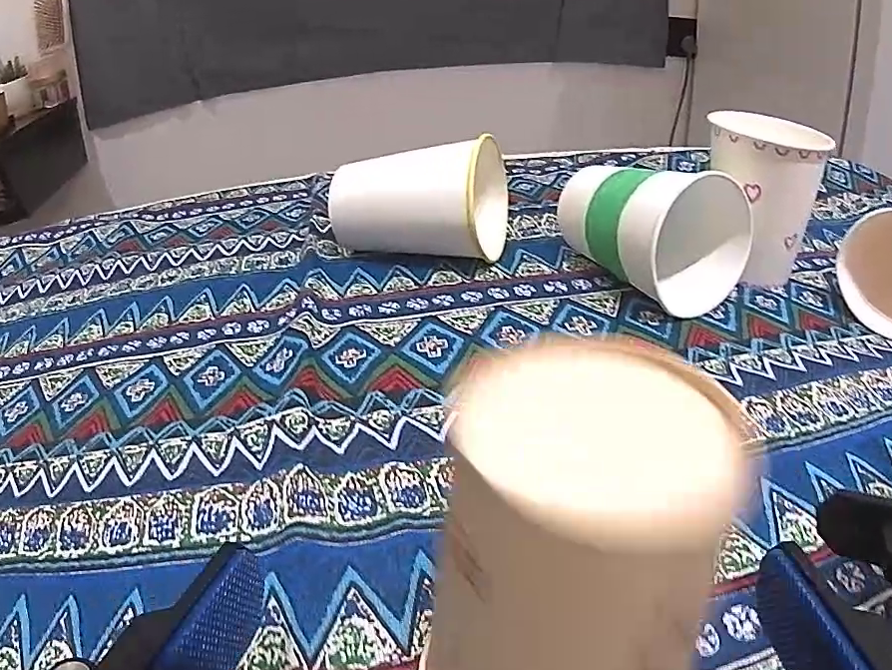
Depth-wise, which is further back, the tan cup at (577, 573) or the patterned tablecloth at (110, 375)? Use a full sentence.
Comparing how far the tan cup at (577, 573) and the patterned tablecloth at (110, 375) are from the camera, the farther is the patterned tablecloth.

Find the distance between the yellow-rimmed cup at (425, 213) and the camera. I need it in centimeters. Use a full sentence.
Relative to the camera, the yellow-rimmed cup at (425, 213) sits at a depth of 31 cm.

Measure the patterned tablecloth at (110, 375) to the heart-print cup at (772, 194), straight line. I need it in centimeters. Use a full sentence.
The estimated distance from the heart-print cup at (772, 194) to the patterned tablecloth at (110, 375) is 35 cm.

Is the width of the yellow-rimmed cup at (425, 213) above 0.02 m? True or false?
True

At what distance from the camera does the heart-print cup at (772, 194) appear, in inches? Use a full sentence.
From the lens, the heart-print cup at (772, 194) is about 12 in away.

